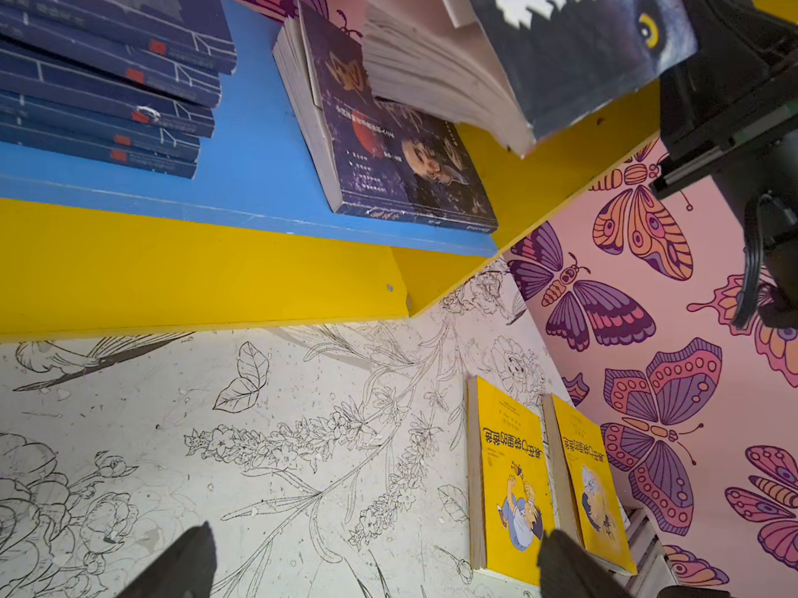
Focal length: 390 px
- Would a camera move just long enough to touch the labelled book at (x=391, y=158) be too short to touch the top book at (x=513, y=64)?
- No
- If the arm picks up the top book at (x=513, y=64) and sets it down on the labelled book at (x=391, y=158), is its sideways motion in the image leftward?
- Yes
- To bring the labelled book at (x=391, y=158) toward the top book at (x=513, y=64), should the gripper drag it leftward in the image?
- No
